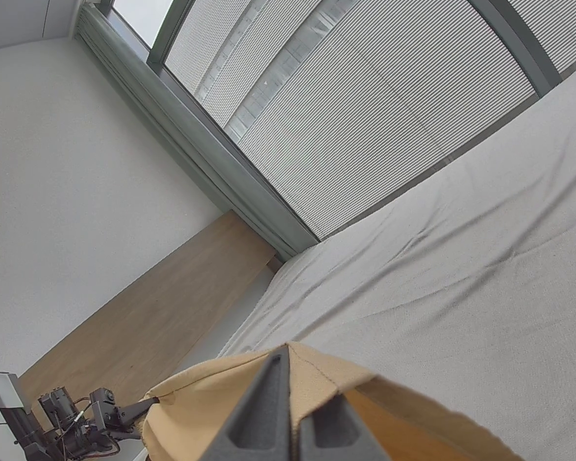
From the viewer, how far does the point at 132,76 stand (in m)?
1.27

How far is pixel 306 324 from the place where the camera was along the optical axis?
0.72 meters

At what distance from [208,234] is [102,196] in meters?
0.60

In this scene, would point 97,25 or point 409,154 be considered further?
point 97,25

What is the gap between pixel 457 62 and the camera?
0.78 metres

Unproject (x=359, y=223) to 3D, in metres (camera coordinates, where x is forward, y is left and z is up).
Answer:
(1.145, -0.329, 0.031)

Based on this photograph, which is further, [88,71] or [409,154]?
[88,71]

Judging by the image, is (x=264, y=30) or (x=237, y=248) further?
(x=237, y=248)

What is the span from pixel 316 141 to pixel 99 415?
4.182 ft

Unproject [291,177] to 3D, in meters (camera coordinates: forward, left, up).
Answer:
(1.402, -0.022, 0.296)

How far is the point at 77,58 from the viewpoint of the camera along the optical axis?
1.31 meters

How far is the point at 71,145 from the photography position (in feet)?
3.59

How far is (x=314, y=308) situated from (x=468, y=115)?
97.7cm

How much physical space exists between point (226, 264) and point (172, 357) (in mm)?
545

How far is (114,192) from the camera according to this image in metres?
1.18

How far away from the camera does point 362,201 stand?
1266 mm

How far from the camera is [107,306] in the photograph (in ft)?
2.92

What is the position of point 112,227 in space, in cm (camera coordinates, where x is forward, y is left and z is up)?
(109.5, 85.9, 0.7)

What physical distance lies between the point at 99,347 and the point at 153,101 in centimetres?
133.1

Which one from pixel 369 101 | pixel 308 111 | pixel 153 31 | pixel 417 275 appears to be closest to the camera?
pixel 417 275

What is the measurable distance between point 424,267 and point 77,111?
6.254ft

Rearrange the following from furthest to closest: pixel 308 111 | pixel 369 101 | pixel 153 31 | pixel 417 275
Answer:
pixel 153 31 → pixel 308 111 → pixel 369 101 → pixel 417 275

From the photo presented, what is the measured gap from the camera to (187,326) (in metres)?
1.05
